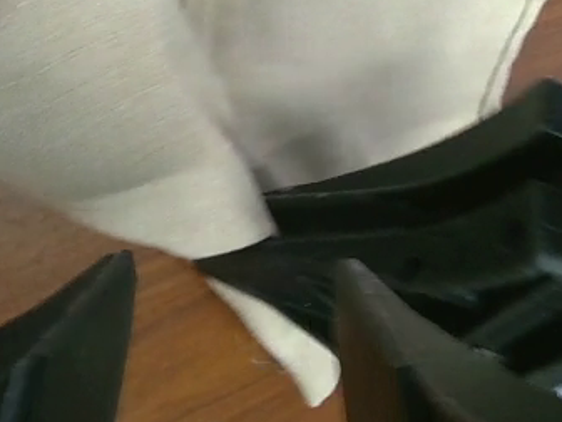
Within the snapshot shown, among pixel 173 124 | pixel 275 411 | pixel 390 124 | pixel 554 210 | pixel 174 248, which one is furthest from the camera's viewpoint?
pixel 275 411

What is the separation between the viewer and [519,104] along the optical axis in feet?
0.574

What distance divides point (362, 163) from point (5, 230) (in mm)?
148

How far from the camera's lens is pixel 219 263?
0.215 meters

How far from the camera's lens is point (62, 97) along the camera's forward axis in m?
0.155

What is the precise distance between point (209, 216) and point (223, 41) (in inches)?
2.30

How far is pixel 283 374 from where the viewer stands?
1.073ft

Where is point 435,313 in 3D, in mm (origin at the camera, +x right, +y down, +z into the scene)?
(42, 28, 180)

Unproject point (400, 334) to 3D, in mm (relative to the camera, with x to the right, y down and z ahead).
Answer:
(18, 18, 100)

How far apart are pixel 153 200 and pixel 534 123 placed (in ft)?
0.344

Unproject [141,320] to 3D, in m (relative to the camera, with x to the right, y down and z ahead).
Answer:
(-0.052, 0.041, 0.246)

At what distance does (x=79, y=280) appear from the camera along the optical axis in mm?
124

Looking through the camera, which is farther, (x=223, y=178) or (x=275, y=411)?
(x=275, y=411)

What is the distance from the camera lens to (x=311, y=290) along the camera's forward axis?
0.693ft

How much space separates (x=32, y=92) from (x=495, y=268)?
11.7 centimetres

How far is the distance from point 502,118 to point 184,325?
0.148m

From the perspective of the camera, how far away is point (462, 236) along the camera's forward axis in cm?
16.9

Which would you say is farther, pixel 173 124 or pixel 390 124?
pixel 390 124

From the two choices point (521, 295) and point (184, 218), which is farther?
point (184, 218)

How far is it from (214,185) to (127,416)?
0.122 meters

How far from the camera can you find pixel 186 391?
0.283m

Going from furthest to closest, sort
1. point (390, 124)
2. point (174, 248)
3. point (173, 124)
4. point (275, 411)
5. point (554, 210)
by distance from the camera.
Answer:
point (275, 411)
point (390, 124)
point (174, 248)
point (173, 124)
point (554, 210)

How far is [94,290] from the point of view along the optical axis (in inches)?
4.63
